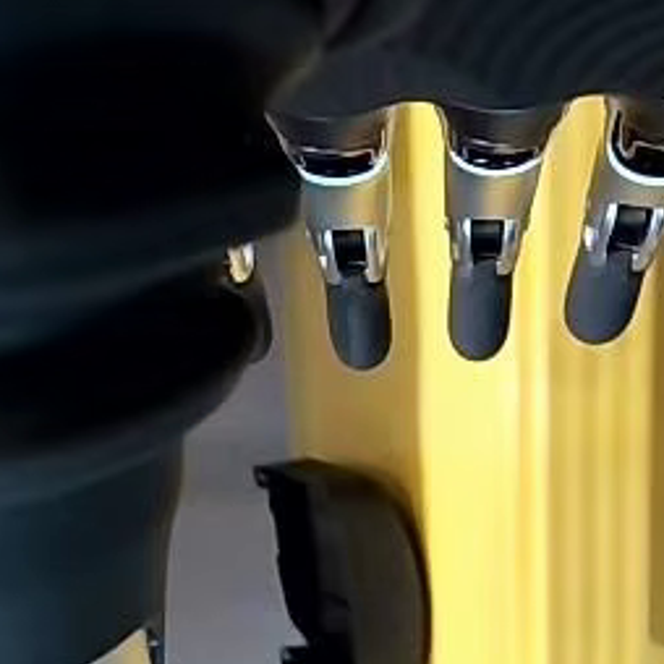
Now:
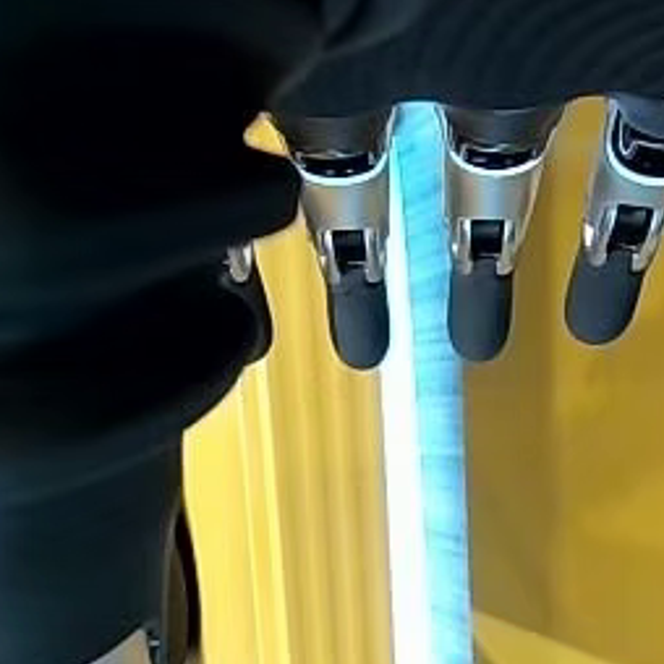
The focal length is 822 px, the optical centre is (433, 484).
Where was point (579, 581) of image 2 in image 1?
out of view
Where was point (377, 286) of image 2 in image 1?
on the gripper
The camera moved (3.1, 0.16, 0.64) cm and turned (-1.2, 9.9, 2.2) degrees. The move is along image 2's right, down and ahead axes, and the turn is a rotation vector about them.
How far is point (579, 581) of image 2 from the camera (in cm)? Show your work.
Match in image 1: out of view, so can't triangulate
Estimated depth ≈ 56.1 cm
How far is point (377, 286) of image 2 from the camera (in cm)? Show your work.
Match in image 1: it moves with the camera, so can't triangulate
Estimated depth ≈ 15.9 cm
